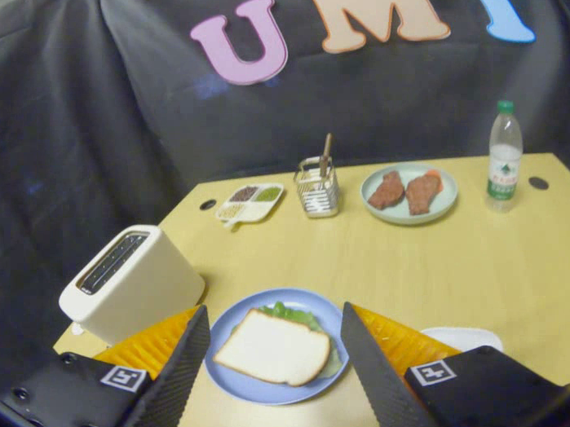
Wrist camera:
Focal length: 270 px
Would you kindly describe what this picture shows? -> A gripper is over a light yellow table that holds a sandwich on a blue plate, a white kitchen appliance, a plate of meat, a small metal basket, a divided dish and a bottle, with a dark cloth and large colourful letters behind.
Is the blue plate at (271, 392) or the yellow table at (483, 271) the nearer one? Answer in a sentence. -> Depth-wise, of the blue plate at (271, 392) and the yellow table at (483, 271), the nearer is the blue plate.
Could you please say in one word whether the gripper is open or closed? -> Open
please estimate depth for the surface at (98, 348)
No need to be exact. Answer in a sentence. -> The depth at the surface at (98, 348) is 384 mm.
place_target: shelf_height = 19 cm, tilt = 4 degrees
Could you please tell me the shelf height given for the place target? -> The shelf height given for the place target is 19 cm.
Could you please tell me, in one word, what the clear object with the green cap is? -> Bottle
